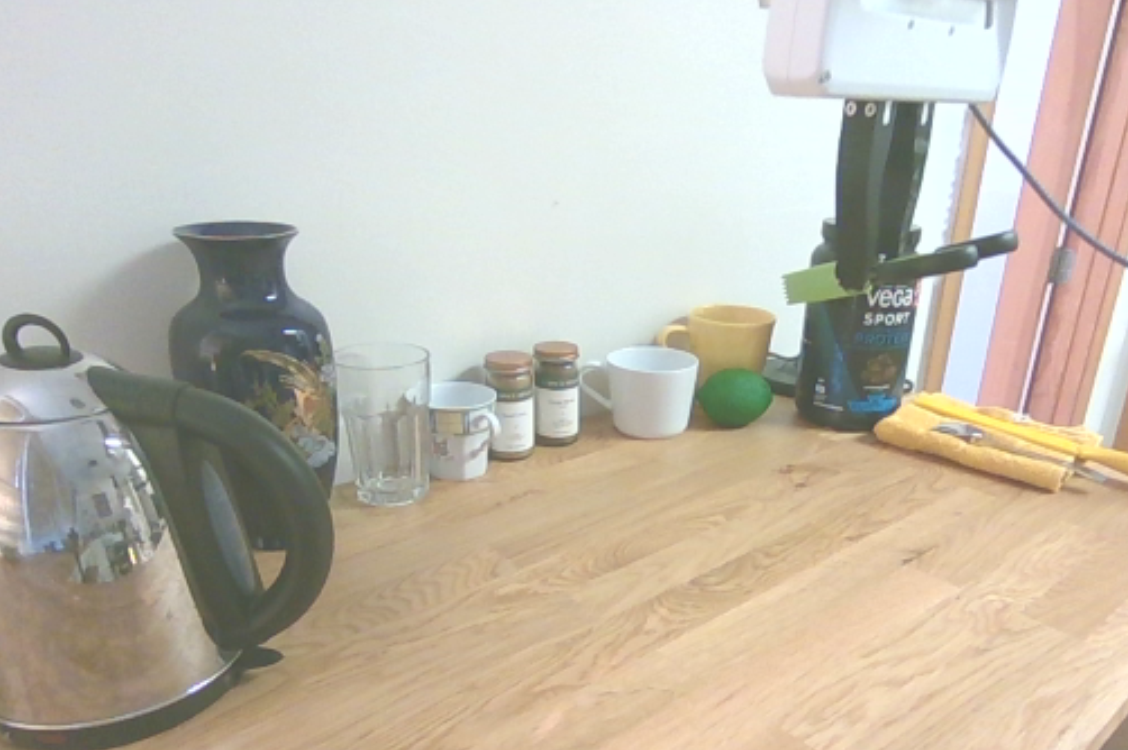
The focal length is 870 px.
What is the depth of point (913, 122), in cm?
49.2
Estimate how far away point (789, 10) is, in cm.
41.0
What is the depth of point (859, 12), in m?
0.41
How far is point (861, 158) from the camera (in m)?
0.48
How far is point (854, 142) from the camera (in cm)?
48.1
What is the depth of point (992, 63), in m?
0.52
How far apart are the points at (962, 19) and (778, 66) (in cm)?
14.4
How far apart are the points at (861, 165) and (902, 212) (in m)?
0.05
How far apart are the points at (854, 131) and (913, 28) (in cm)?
5.6
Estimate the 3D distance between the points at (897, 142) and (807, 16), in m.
0.12
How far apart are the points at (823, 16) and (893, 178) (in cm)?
13.1
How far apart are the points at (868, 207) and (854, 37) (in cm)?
9.8
